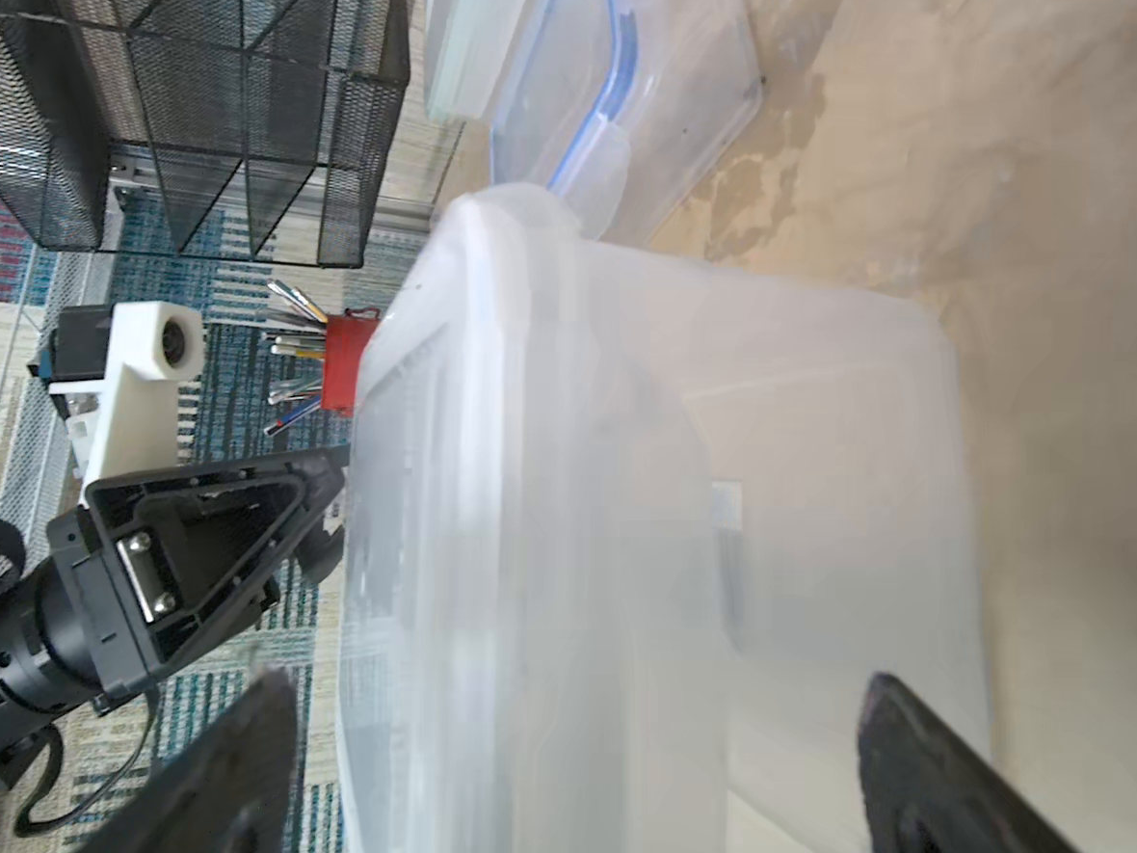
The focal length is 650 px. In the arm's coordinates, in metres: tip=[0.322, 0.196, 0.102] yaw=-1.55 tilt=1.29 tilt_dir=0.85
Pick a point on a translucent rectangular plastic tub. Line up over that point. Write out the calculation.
Translucent rectangular plastic tub: at (630, 96)
Where the gripper would land: (1017, 663)
Error right in the image: about -0.055 m
Error up in the image: about 0.137 m
Image right, in the arm's axes = (cos(yaw), sin(yaw)) = (cos(-1.55), sin(-1.55)) = (0.021, -1.000)
Image up, in the arm's axes = (-sin(yaw), cos(yaw)) = (1.000, 0.021)
Move = error right * image right + error up * image up = -0.055 * (0.021, -1.000) + 0.137 * (1.000, 0.021) = (0.136, 0.058) m
New position = tip + move = (0.322, 0.196) + (0.136, 0.058) = (0.458, 0.254) m
Distance to move = sqrt(0.136^2 + 0.058^2) = 0.148 m
Already lined up (within 0.02 m)? 0.148 >= 0.02, so no
